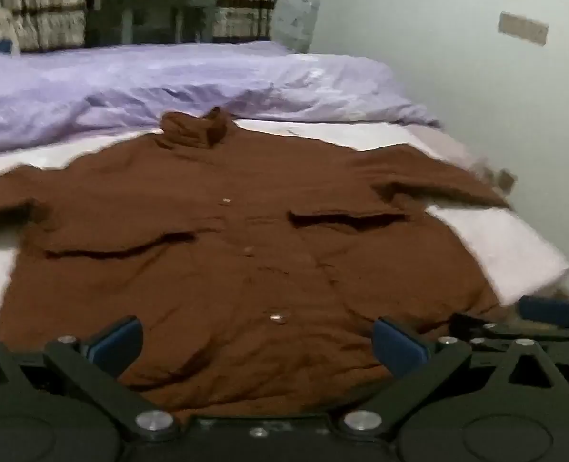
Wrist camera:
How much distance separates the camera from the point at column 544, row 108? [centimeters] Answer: 107.4 centimeters.
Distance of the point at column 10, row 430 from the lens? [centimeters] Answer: 4.3 centimeters.
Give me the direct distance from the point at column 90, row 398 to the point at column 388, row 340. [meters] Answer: 0.103 meters.
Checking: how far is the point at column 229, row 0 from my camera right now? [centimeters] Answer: 230.7 centimeters.
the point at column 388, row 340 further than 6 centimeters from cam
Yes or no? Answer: Yes.
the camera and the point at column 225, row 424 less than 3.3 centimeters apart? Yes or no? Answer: No.
